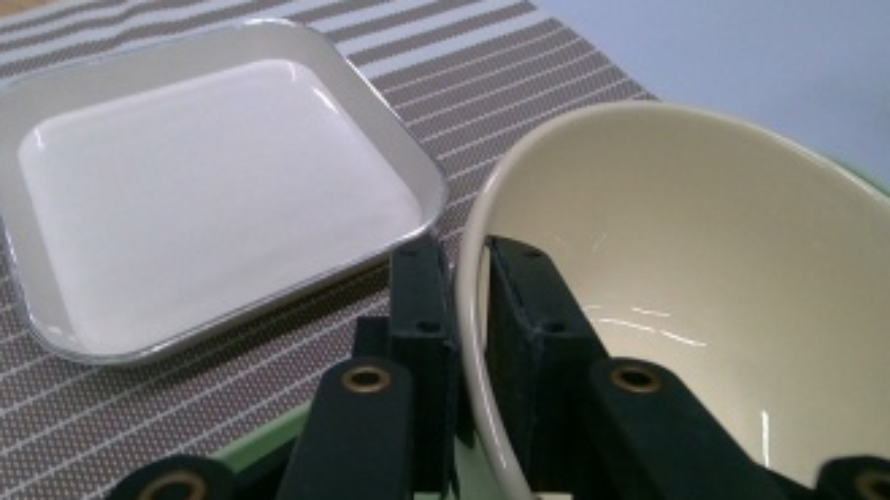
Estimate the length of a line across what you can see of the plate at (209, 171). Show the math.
Physical span ~ 15.1 cm
Edge pixels: (6, 243), (404, 129)
Span in pixels = sqrt((404 - 6)**2 + (243 - 129)**2) = 414 px
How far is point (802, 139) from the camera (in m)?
0.289
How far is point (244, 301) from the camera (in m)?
0.202
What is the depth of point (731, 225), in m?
0.128
